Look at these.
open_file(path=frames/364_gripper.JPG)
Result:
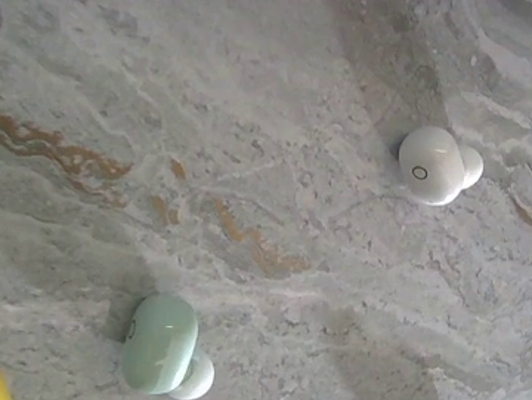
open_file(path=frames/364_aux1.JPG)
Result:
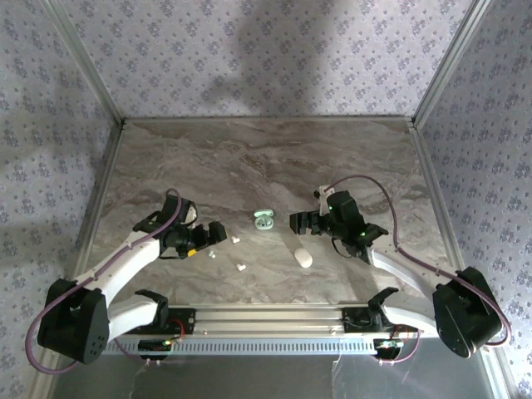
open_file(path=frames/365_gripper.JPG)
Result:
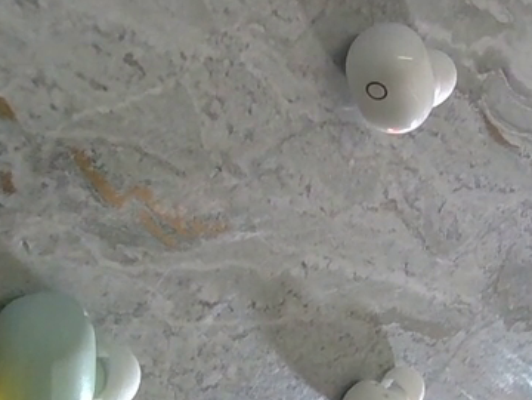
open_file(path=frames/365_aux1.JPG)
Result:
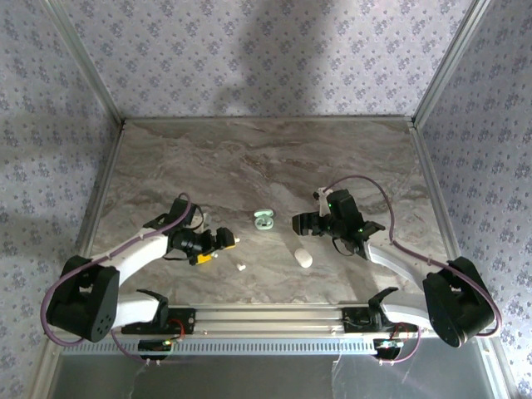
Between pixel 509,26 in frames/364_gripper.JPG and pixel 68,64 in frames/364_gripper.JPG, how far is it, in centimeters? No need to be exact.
Around 12 cm

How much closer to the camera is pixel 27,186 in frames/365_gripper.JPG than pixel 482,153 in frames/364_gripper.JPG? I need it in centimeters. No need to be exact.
8 cm

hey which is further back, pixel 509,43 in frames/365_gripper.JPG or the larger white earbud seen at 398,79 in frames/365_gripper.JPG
Pixel 509,43 in frames/365_gripper.JPG

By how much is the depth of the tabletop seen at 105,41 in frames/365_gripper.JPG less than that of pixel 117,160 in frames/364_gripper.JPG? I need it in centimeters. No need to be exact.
4 cm

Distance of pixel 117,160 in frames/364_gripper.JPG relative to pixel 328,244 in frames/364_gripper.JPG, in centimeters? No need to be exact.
Around 6 cm

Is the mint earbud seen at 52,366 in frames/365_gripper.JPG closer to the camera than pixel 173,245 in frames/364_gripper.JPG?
Yes

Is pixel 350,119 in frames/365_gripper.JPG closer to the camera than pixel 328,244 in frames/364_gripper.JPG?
Yes

